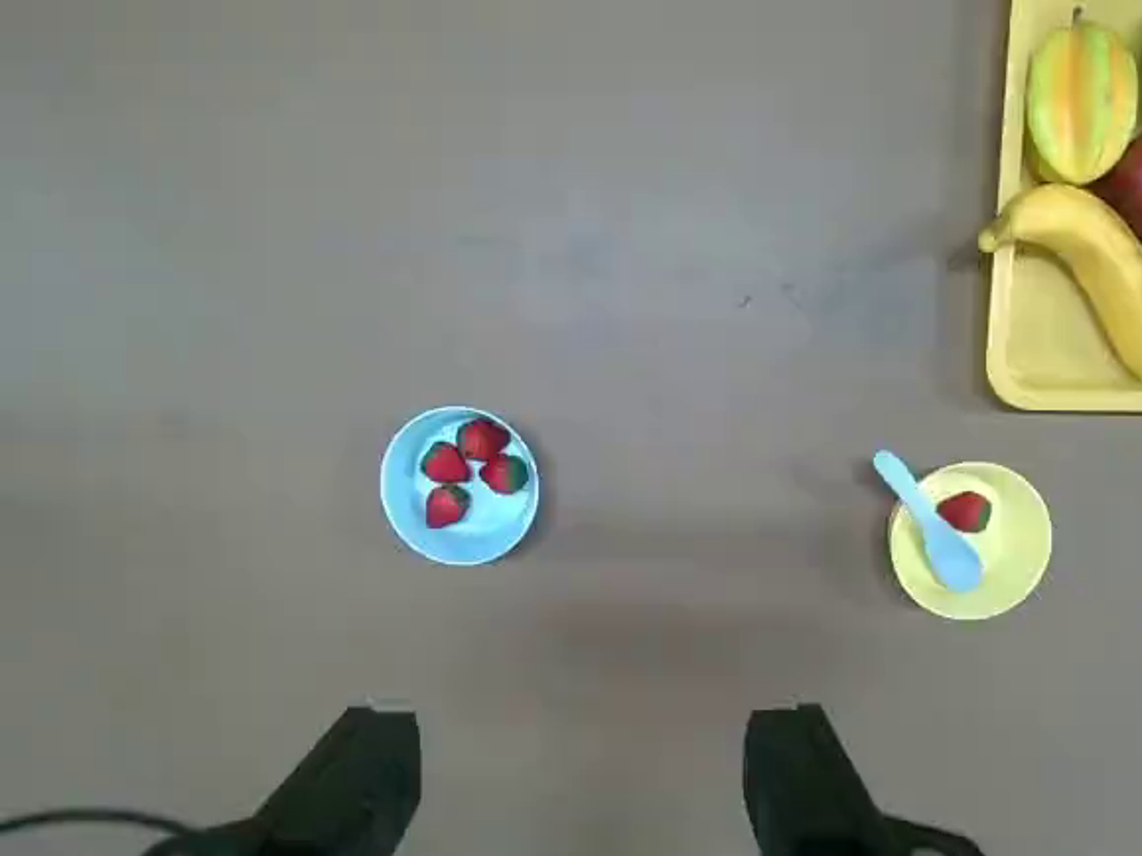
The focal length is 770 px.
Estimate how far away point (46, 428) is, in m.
0.62
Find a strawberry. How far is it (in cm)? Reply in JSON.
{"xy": [505, 474], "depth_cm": 57.3}
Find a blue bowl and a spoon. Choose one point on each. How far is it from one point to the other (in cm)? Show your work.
Blue bowl: pixel (498, 521), depth ~ 60.2 cm
Spoon: pixel (953, 561), depth ~ 57.1 cm
Offset across the image ~ 34.8 cm
Depth offset = 60.2 - 57.1 = 3.1 cm
Distance = sqrt(offset across the image**2 + depth offset**2) = sqrt(34.8**2 + 3.1**2) = 34.9 cm
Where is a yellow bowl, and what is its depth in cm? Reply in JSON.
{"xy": [1014, 543], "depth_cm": 57.9}
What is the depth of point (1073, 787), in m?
0.64
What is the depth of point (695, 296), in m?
0.59
